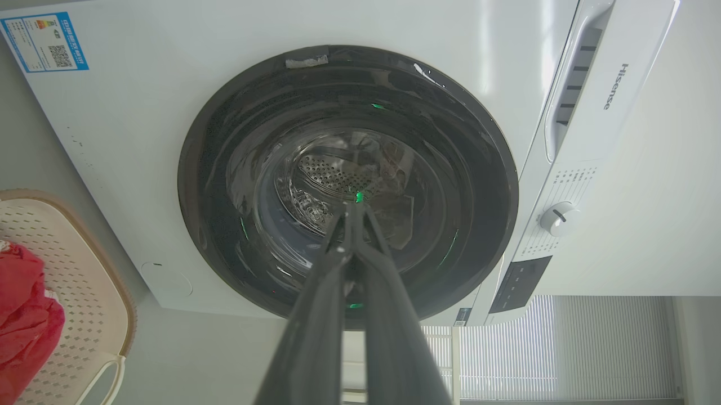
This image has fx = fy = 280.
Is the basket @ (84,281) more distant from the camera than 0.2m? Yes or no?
Yes.
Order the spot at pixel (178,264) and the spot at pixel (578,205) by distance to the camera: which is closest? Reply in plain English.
Between the spot at pixel (178,264) and the spot at pixel (578,205), the one that comes first in depth is the spot at pixel (578,205).
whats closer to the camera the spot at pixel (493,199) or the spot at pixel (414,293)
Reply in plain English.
Comparing the spot at pixel (493,199) and the spot at pixel (414,293), the smaller distance from the camera belongs to the spot at pixel (493,199).
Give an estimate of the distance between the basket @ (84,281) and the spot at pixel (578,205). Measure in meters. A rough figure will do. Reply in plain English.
The real-world distance between the basket @ (84,281) and the spot at pixel (578,205) is approximately 0.78m.
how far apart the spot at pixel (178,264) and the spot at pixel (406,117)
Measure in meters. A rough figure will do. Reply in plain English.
The distance from the spot at pixel (178,264) to the spot at pixel (406,117) is 0.51m.
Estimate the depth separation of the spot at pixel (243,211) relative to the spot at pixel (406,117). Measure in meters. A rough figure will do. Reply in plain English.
Depth-wise, the spot at pixel (243,211) exceeds the spot at pixel (406,117) by 0.11m.
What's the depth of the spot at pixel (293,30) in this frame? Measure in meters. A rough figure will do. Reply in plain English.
The spot at pixel (293,30) sits 0.32m from the camera.
